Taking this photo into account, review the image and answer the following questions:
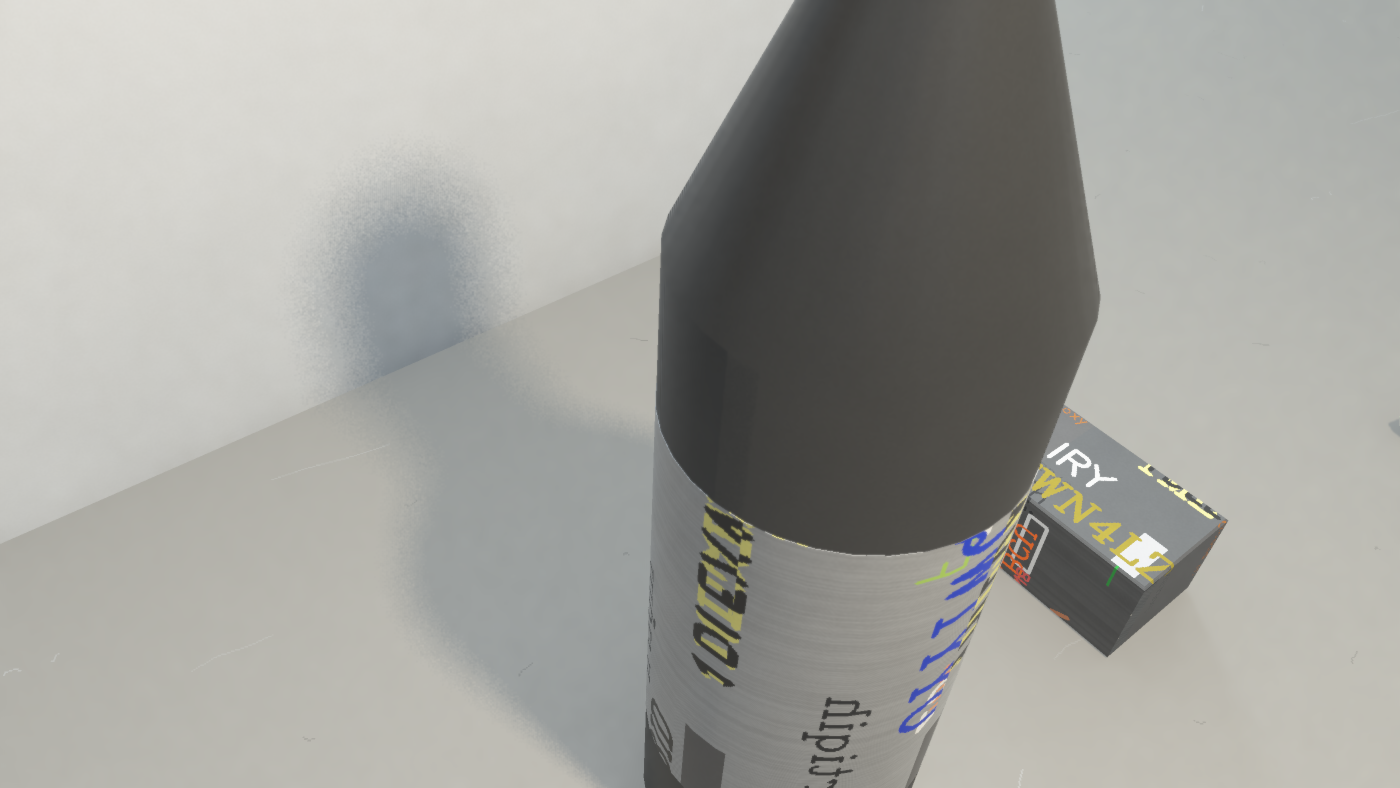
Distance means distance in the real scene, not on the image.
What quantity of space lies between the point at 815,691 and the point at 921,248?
103mm

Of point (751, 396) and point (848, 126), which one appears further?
point (751, 396)

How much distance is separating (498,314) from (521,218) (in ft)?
0.146

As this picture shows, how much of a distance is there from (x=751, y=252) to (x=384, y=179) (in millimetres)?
249

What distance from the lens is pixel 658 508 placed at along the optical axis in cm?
22.0

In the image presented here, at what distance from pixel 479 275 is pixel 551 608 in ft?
0.478

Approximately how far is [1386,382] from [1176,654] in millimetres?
192

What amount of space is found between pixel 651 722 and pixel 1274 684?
0.209 metres

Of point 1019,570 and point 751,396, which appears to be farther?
point 1019,570

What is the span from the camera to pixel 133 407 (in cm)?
36.4

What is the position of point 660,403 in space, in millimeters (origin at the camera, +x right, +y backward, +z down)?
(-7, -202, 2)

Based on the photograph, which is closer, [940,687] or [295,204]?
[940,687]

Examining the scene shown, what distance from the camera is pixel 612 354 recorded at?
0.445 m

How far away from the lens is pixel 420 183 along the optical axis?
387 millimetres

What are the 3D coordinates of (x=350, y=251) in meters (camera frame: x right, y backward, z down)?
(-0.124, -0.384, -0.051)

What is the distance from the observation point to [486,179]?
0.405 meters

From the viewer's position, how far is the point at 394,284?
406mm

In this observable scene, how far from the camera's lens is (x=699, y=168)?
180 mm

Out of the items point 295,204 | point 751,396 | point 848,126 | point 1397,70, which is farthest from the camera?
point 1397,70

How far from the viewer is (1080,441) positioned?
36.9 cm

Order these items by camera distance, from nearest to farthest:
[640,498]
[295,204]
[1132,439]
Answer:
[295,204] < [640,498] < [1132,439]

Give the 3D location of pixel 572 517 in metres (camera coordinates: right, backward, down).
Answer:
(-0.045, -0.382, 0.044)

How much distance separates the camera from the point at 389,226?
38.9cm
